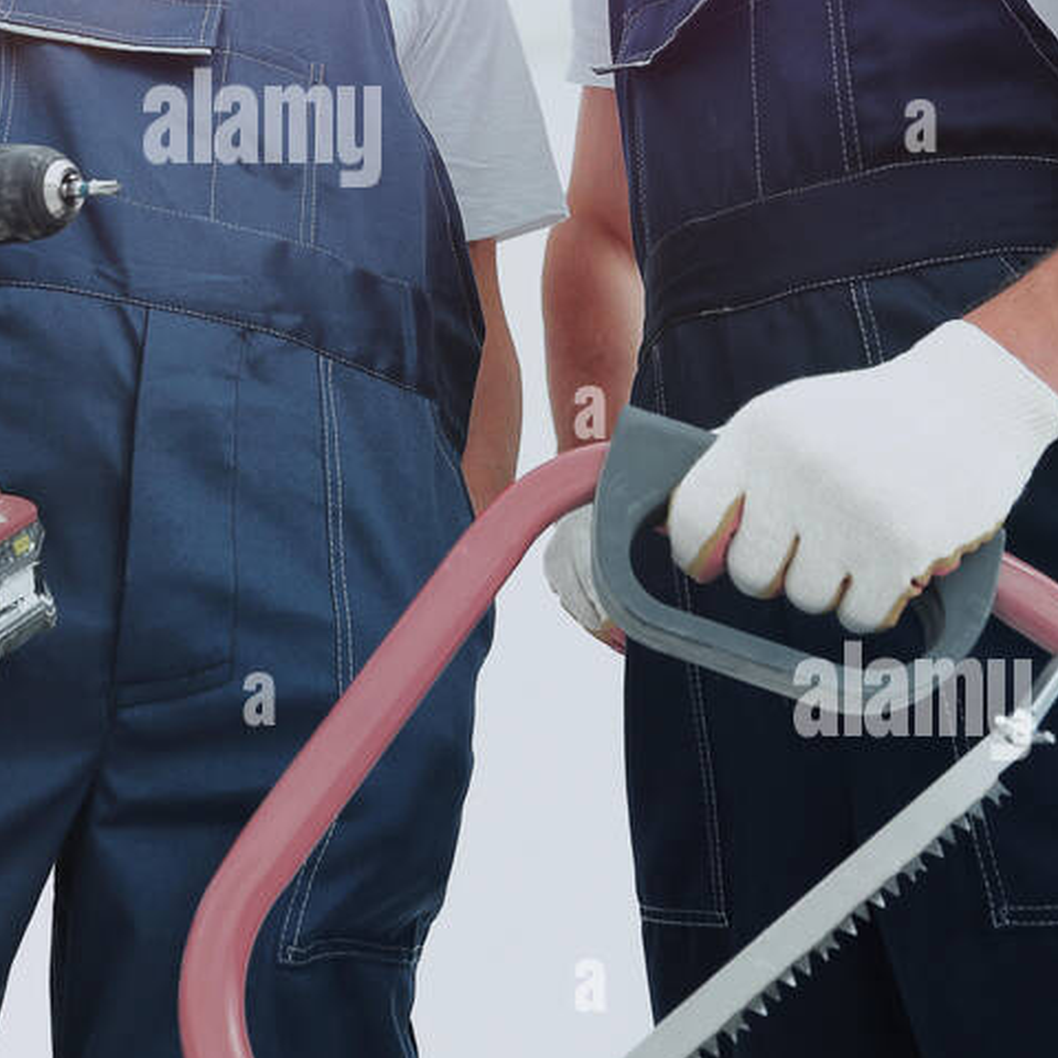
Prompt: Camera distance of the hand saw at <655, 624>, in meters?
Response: 0.914

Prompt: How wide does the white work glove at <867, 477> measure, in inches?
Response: 3.8

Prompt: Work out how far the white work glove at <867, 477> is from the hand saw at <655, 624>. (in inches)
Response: 4.1

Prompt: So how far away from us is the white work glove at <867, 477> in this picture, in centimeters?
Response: 92.5

